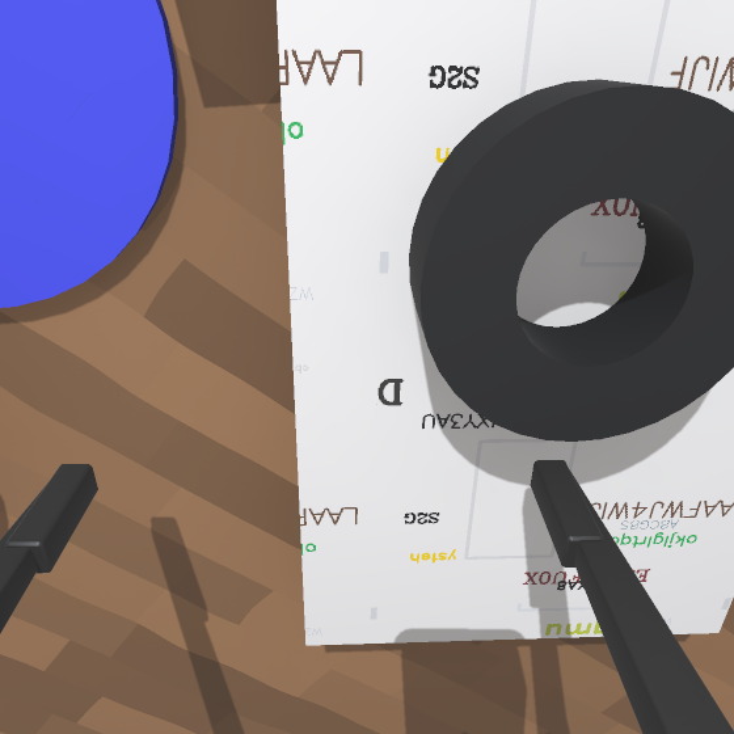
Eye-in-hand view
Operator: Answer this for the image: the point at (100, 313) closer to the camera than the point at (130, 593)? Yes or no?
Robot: yes
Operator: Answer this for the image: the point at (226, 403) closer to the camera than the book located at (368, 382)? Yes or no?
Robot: no
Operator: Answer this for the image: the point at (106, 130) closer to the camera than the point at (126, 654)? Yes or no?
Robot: yes
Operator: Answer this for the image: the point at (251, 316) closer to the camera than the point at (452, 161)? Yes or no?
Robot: no
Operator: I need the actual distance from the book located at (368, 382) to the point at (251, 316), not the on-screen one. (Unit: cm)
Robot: approx. 4cm
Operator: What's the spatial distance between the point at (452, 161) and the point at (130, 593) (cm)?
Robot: approx. 16cm
